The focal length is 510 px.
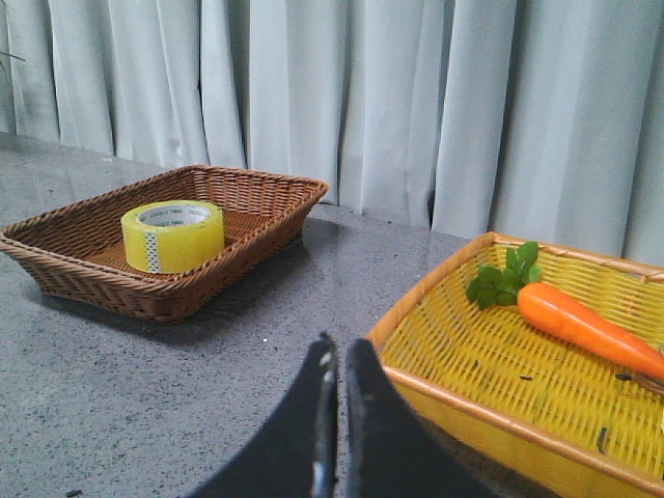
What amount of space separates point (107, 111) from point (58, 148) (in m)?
0.164

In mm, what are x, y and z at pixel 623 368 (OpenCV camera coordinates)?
(239, 109, 428)

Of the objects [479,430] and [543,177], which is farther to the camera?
[543,177]

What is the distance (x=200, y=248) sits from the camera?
562 mm

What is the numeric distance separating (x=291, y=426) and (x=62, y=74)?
117.8cm

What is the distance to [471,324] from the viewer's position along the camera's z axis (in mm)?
477

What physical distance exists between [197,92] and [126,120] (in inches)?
8.75

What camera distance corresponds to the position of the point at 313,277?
0.587 metres

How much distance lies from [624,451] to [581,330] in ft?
0.362

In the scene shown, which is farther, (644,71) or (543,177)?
(543,177)

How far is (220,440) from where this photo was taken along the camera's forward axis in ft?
1.170

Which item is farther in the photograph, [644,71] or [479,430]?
[644,71]

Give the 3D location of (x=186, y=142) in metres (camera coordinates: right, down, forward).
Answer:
(-0.272, -0.173, 0.924)

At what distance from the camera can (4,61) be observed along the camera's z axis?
1.150m

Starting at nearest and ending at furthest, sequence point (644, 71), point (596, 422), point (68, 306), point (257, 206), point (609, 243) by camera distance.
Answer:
1. point (596, 422)
2. point (68, 306)
3. point (644, 71)
4. point (609, 243)
5. point (257, 206)

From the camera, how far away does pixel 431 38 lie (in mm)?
641

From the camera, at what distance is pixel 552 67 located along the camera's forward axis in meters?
0.605

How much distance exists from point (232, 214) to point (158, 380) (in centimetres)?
36.1

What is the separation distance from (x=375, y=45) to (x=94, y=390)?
0.522 meters

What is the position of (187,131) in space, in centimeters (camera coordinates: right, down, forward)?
(-26.6, -19.1, 91.0)

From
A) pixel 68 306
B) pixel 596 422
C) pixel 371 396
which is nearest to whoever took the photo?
pixel 371 396

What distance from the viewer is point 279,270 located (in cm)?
60.0

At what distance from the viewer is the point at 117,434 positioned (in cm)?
36.0
